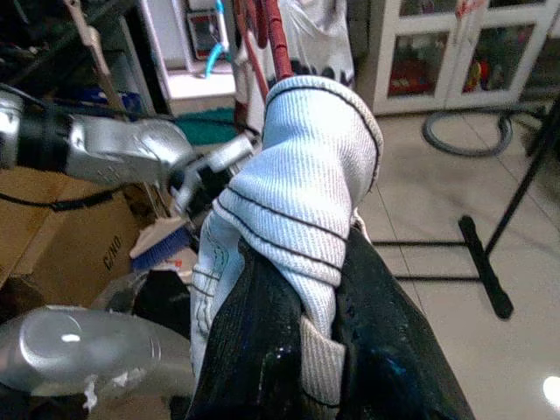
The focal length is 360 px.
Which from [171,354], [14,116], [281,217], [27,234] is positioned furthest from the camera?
[27,234]

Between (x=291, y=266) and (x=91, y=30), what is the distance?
101.5cm

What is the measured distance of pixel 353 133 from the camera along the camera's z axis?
0.076 meters

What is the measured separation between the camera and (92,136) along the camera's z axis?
34.7 centimetres

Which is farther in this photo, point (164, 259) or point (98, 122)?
point (164, 259)

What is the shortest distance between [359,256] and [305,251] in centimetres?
1.5

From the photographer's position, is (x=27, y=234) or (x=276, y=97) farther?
(x=27, y=234)

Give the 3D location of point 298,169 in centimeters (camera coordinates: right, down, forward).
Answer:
(0.4, -0.7, 6.9)

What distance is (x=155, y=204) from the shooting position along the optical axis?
1218 millimetres

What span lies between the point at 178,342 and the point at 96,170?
293 mm

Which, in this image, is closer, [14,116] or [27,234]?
[14,116]

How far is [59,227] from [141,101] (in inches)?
21.72

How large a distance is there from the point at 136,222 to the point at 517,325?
1.198 metres

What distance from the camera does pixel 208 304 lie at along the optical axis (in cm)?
11.8

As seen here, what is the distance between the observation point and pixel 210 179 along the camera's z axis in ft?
1.098

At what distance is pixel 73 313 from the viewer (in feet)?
1.328

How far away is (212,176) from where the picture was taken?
334 mm

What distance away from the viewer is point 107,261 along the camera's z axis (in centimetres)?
99.6

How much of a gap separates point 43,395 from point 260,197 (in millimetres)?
440

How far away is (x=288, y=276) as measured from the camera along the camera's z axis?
0.207ft

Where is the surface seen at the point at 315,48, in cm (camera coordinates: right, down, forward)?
(8.4, -37.4, 83.2)

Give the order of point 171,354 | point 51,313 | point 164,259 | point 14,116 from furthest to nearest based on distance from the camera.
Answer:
point 164,259
point 171,354
point 51,313
point 14,116

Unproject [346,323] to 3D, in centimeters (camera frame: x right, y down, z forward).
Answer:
(1.2, 2.1, 6.2)
